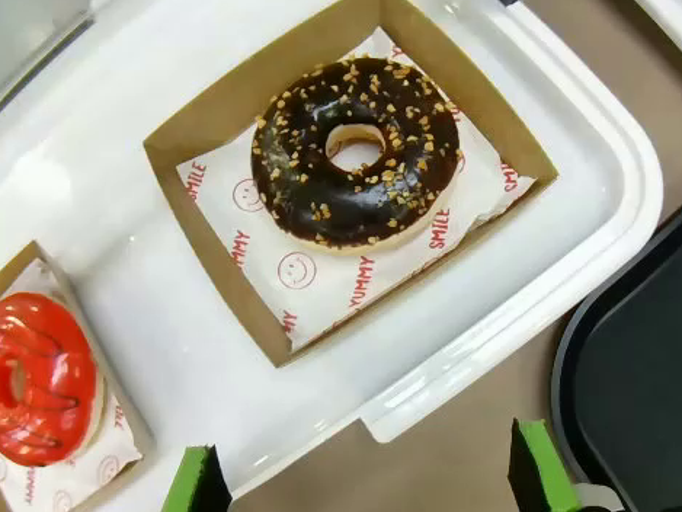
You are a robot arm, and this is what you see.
distance camera the red donut at (31, 378) I'd say 22.5 cm.
Range to the chocolate donut at (358, 150)? It's about 24.9 cm away.
What's the camera depth reading for the surface at (130, 472)? About 23.6 cm.
what depth is the surface at (138, 501) at That's 23.6 cm.
Camera distance of the surface at (644, 137)? Estimated at 21.0 cm.
Depth to the surface at (551, 73), please. It's about 22.6 cm away.
how far between the chocolate donut at (358, 150) and the red donut at (31, 378) 19.7 cm or so.
Of the two, the surface at (249, 19) and the surface at (236, 493), which one is farther back? The surface at (249, 19), it's more distant.
